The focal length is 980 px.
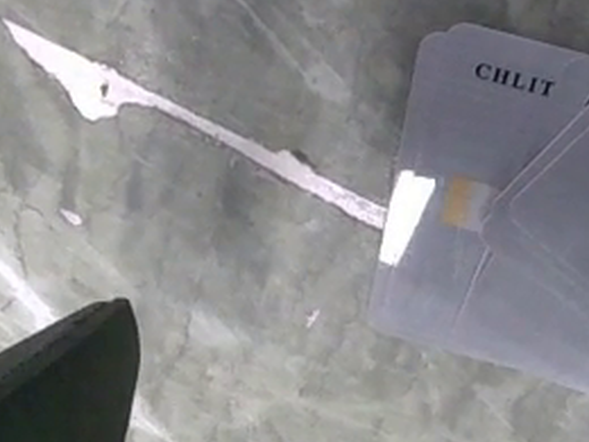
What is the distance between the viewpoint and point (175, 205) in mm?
166

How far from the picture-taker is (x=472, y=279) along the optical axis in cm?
15.4

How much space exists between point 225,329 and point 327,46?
5.8cm

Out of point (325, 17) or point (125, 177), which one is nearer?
point (325, 17)

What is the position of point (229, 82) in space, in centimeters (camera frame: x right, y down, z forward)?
(-0.9, -2.1, 15.2)

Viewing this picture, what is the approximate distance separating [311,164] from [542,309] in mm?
43

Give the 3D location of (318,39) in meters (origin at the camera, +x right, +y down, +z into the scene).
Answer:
(0.004, -0.027, 0.144)

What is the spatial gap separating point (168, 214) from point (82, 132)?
1.9 centimetres

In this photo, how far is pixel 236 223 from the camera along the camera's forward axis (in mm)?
164

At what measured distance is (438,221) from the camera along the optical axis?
0.151 m

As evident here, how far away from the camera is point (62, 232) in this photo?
17.6 cm

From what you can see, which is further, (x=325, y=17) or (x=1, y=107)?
(x=1, y=107)

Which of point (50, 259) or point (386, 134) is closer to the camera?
point (386, 134)

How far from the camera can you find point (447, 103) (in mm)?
141

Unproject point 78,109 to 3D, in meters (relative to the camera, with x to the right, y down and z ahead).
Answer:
(-0.034, -0.018, 0.162)

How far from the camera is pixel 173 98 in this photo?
0.512ft

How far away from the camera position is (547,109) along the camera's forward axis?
0.448ft

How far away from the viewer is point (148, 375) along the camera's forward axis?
18.8 cm

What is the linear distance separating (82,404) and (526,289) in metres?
0.068

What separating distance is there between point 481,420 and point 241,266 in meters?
0.050

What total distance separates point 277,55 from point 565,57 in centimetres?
4.2
